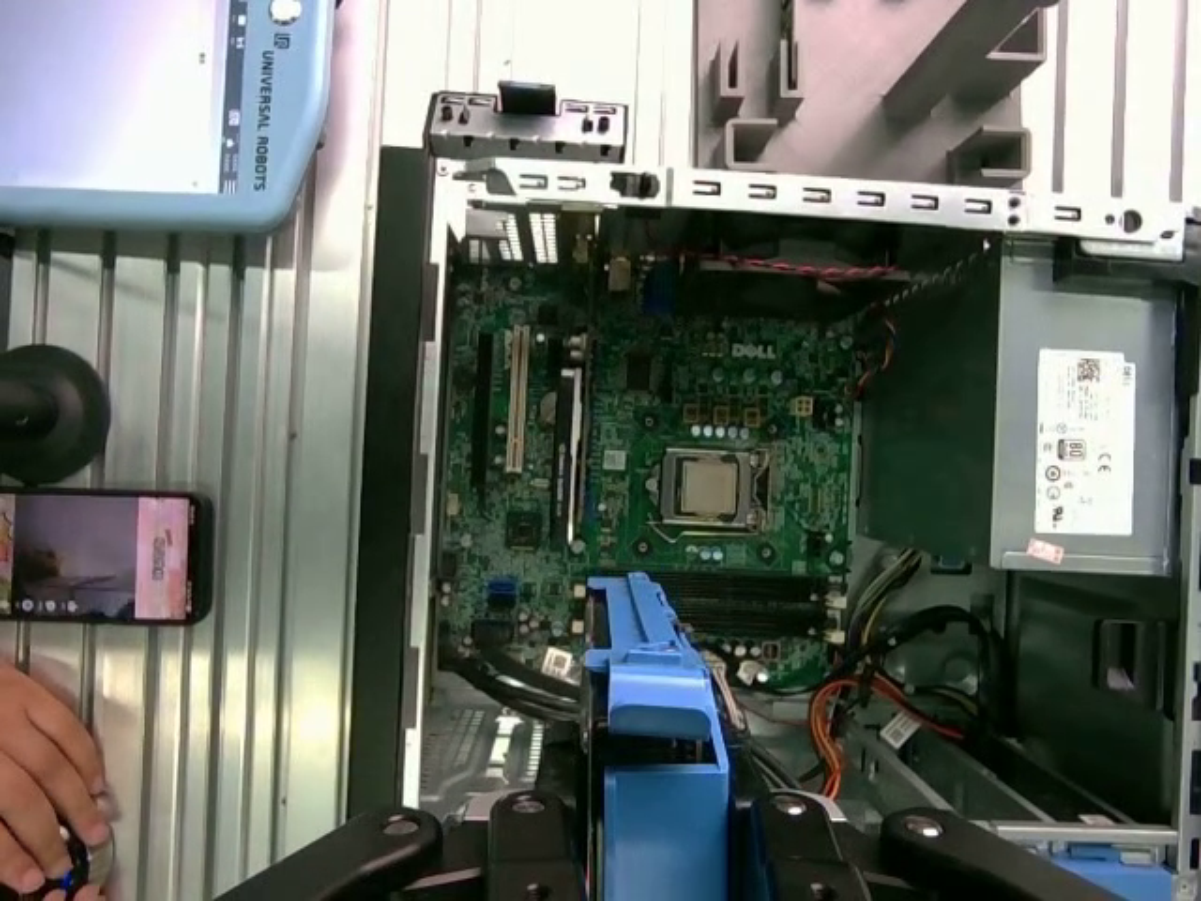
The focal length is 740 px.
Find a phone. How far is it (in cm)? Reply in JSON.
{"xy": [122, 558], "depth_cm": 43.7}
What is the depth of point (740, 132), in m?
0.427
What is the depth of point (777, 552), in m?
0.447
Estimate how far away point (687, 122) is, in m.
0.465
